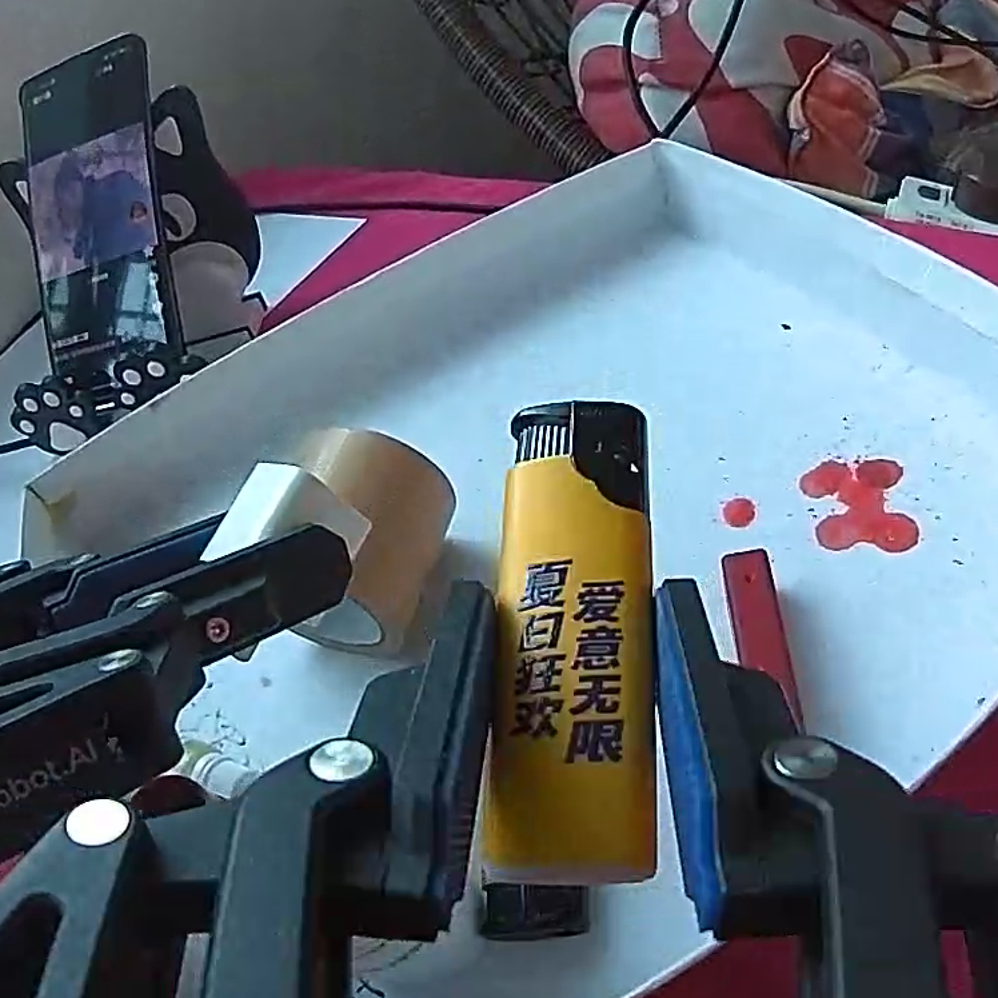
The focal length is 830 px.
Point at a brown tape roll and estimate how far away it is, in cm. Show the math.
Pixel: (390, 483)
Opposite edges: (368, 430), (382, 651)
Apparent size = sqrt((382 - 368)^2 + (651 - 430)^2) = 221 px
Actual size: about 6.2 cm
Distance from the camera = focal length * actual size / apparent size = 830 * 6.2 / 221 = 23.3 cm
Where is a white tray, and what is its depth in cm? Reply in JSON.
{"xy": [775, 332], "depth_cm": 29.6}
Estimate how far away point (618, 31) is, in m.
0.405
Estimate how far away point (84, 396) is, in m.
0.309
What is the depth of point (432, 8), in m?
0.421
